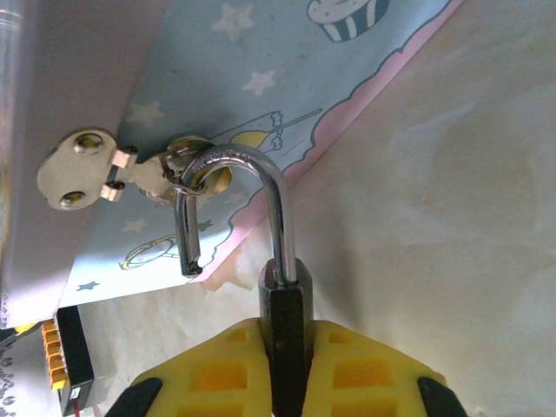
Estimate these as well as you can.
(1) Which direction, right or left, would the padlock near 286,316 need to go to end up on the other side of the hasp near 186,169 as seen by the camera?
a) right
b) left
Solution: b)
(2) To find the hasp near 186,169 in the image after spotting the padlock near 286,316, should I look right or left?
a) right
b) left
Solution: b)
